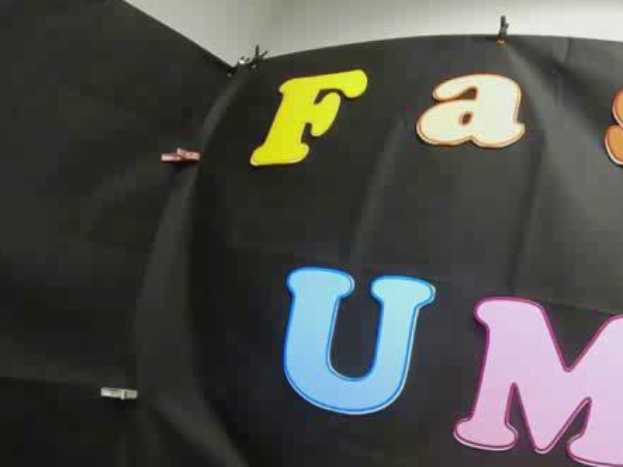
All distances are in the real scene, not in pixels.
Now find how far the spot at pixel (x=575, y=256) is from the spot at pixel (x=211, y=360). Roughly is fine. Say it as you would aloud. ninety-one centimetres
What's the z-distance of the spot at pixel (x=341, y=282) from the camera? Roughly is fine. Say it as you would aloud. ninety-seven centimetres
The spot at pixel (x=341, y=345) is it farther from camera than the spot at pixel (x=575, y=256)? yes
